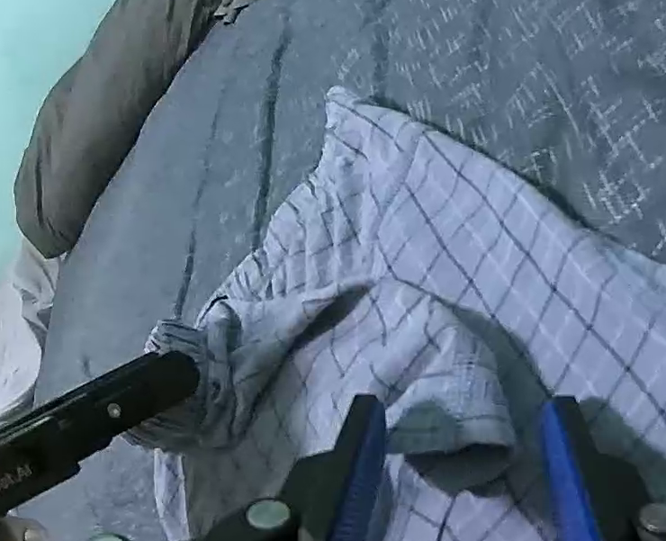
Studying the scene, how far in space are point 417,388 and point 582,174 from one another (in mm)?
74

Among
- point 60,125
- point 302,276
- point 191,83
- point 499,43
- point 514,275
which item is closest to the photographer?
point 514,275

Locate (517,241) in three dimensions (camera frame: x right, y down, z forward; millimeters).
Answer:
(50, -8, 145)

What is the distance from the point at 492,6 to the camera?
0.682 feet

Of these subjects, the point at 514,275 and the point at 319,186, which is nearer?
the point at 514,275

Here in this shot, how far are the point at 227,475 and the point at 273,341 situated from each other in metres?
0.058

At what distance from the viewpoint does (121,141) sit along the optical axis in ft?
3.242

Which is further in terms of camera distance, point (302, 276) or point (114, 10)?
point (114, 10)

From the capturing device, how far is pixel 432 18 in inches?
9.71

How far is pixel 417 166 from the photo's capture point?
0.193 meters

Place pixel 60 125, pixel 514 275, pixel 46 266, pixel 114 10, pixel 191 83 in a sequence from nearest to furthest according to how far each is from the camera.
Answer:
1. pixel 514 275
2. pixel 191 83
3. pixel 114 10
4. pixel 60 125
5. pixel 46 266

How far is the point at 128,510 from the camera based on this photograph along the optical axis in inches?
15.40

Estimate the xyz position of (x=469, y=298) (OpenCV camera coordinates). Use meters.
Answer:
(0.039, 0.008, 0.155)

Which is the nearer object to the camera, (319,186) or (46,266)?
(319,186)

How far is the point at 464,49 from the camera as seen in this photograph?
213 millimetres

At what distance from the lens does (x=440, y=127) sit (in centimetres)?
20.6

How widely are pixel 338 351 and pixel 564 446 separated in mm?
104

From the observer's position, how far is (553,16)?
0.568 feet

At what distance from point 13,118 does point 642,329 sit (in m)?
1.569

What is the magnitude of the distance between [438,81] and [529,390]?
143 millimetres

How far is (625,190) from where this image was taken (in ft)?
0.410

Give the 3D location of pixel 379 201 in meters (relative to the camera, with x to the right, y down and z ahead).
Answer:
(0.017, -0.026, 0.205)

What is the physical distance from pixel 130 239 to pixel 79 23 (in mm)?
758
